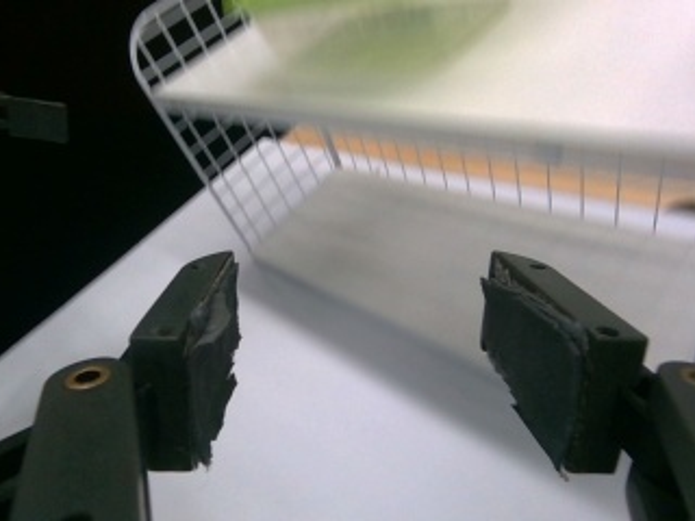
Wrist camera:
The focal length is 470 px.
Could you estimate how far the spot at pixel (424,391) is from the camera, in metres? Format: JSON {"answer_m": 0.342}
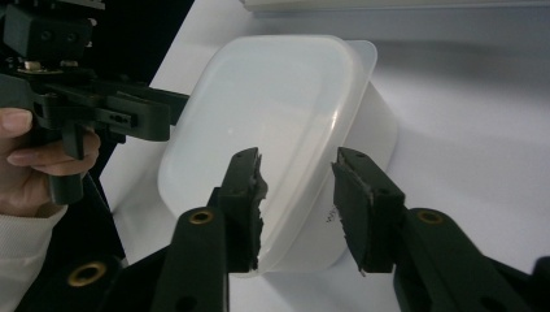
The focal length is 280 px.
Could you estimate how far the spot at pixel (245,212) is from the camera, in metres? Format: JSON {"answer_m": 0.073}
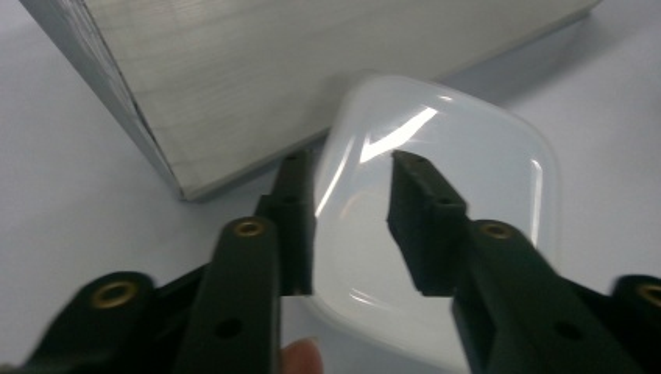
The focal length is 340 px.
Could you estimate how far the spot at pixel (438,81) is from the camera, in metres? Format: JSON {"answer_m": 0.247}
